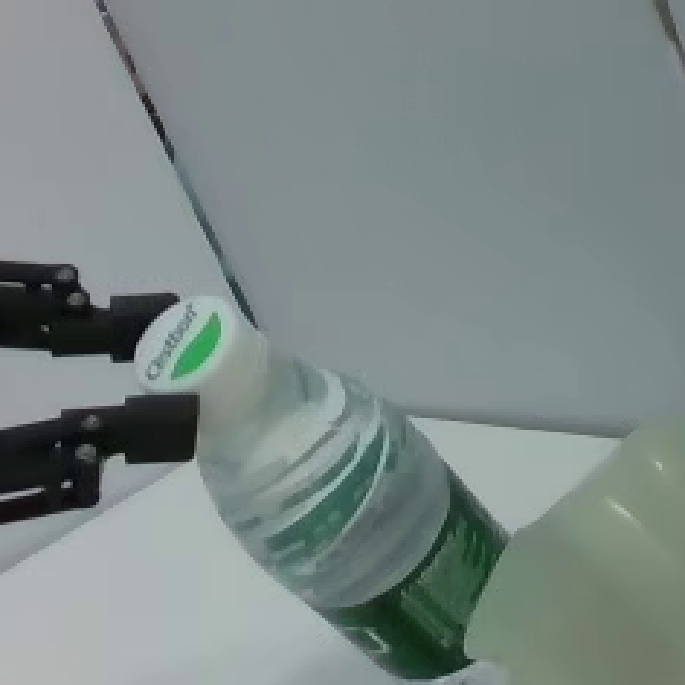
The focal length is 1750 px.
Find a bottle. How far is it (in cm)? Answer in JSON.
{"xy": [323, 480], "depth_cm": 47.9}
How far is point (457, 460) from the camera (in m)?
0.80
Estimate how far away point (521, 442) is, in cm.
79.2
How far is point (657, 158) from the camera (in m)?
0.65
